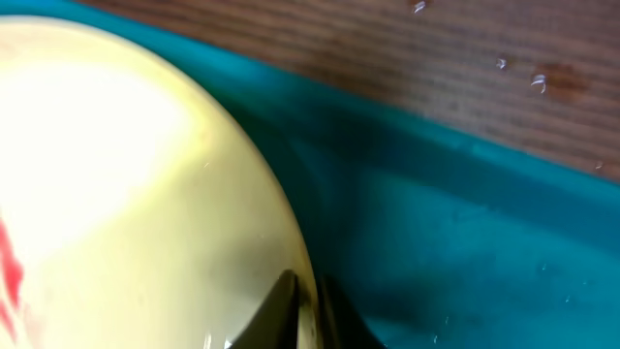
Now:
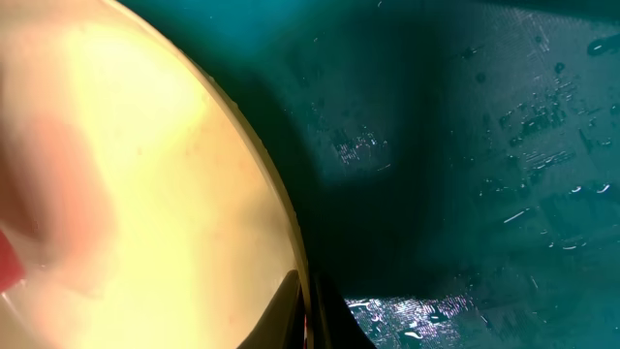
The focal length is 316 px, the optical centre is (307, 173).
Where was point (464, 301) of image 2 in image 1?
out of view
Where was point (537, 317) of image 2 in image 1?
out of view
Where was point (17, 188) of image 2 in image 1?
out of view
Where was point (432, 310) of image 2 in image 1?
out of view
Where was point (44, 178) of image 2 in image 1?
out of view
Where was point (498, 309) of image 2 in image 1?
out of view
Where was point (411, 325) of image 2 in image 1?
out of view
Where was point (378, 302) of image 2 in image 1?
out of view
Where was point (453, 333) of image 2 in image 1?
out of view
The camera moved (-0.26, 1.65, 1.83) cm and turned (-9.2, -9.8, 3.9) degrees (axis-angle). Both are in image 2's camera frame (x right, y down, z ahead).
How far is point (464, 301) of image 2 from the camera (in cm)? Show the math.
Match in image 1: out of view, so can't triangulate
Depth ≈ 8.7 cm
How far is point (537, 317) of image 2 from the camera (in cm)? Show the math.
Match in image 1: out of view, so can't triangulate
Depth ≈ 8.2 cm
